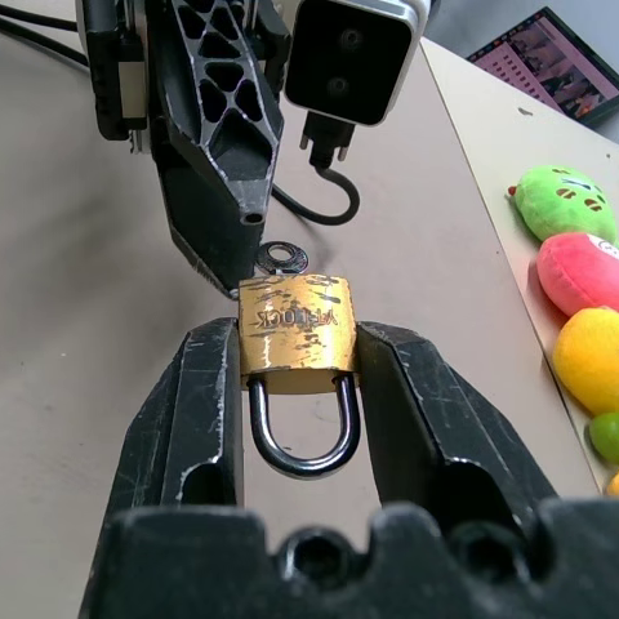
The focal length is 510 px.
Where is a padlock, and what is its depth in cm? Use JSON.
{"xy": [297, 323], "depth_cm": 9.7}
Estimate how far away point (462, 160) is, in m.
0.457
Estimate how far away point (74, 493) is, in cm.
16.6
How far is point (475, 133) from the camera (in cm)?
50.3
